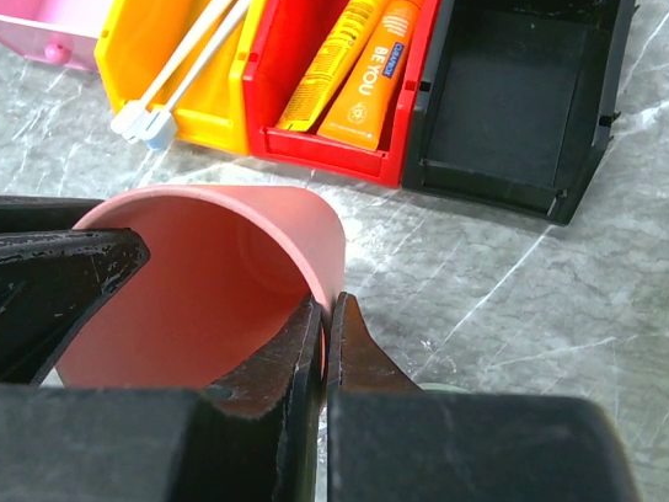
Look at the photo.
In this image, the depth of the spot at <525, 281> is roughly three hundred fifty-six millimetres.
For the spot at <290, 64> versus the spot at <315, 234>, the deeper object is the spot at <290, 64>.
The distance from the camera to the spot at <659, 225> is three hundred forty-four millimetres.
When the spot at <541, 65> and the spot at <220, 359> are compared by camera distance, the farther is the spot at <541, 65>.
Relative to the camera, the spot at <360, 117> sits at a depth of three hundred fifty-three millimetres.
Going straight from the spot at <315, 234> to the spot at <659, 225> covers three hundred seven millimetres.
